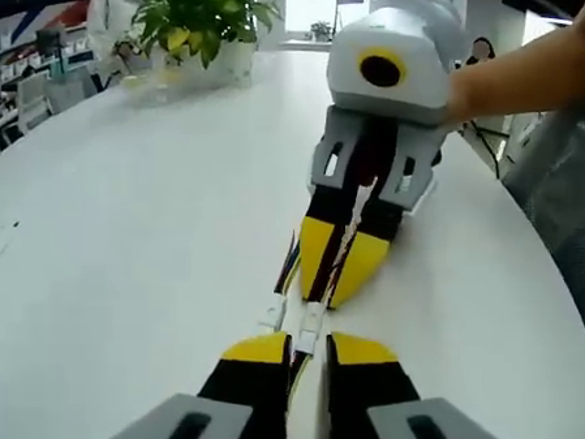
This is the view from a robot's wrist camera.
Operator: does the surface at (213, 339) sit further than 10in away from the lens
a: Yes b: No
Robot: b: No
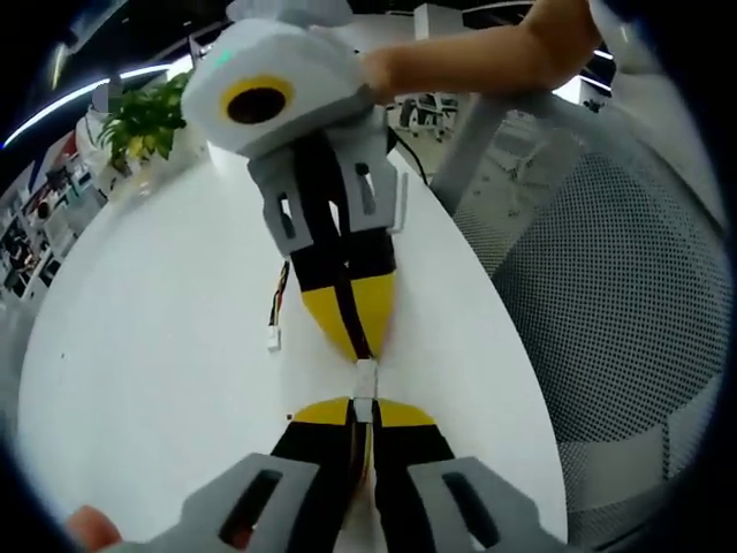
Operator: does the surface at (350, 339) sit further than 12in away from the lens
a: Yes b: No
Robot: b: No
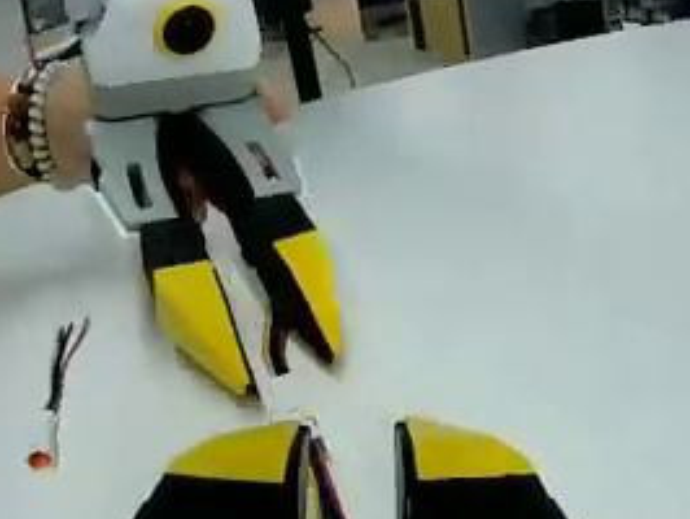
Operator: does the surface at (408, 180) sit further than 20in away from the lens
a: No b: Yes
Robot: a: No
